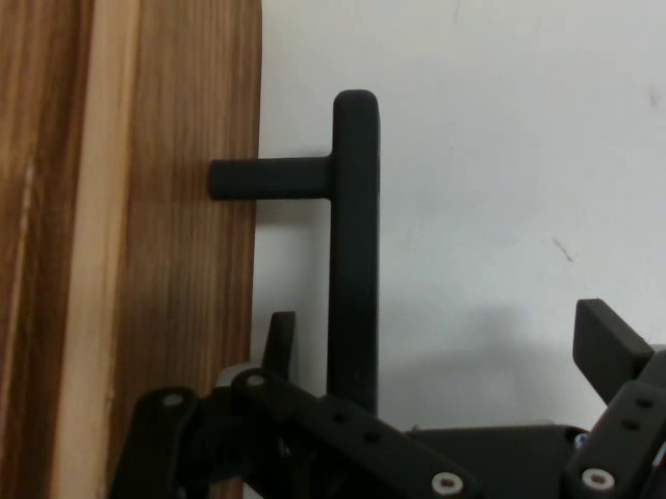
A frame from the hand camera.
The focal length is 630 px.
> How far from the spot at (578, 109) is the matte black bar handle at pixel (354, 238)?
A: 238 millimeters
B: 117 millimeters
B
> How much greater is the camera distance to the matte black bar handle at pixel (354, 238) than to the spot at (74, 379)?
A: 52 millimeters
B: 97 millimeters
A
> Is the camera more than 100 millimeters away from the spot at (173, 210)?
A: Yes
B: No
A
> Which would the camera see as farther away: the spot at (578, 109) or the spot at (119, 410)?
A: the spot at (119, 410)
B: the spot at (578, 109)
B
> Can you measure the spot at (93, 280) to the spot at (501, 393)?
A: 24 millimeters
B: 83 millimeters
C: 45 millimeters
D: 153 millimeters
D
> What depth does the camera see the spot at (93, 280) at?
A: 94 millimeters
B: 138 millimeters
B
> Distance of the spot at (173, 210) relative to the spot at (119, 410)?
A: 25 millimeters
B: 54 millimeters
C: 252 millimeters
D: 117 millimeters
B
